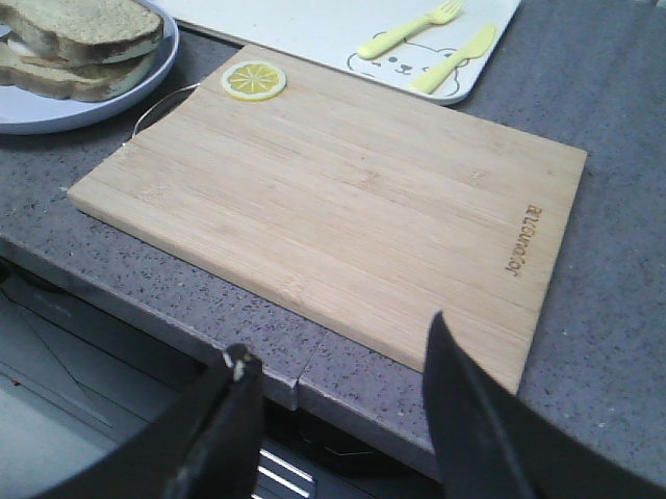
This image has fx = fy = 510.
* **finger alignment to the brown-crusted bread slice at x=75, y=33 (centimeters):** left by 22, up by 8
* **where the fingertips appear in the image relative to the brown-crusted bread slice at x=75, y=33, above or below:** below
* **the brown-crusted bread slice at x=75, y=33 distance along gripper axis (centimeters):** 36
